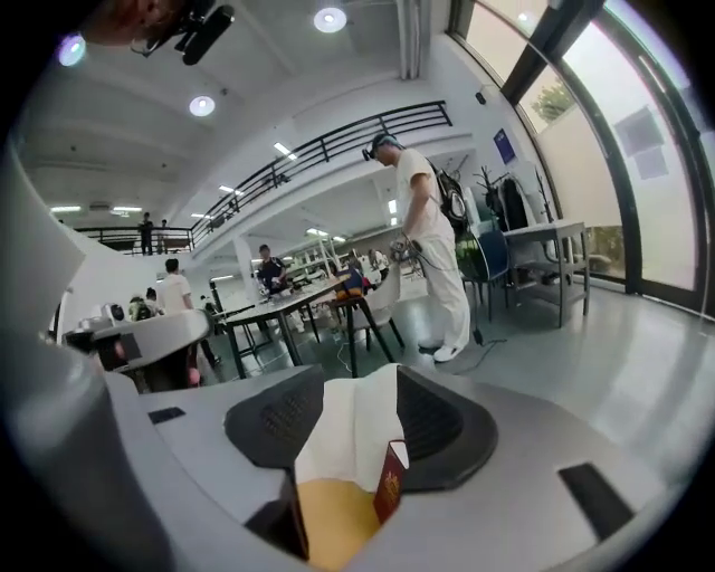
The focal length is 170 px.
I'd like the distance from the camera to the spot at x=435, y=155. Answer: 2.4m.
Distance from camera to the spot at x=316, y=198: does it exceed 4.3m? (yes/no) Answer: no
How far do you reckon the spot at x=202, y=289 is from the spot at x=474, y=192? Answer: 9.1m or so.
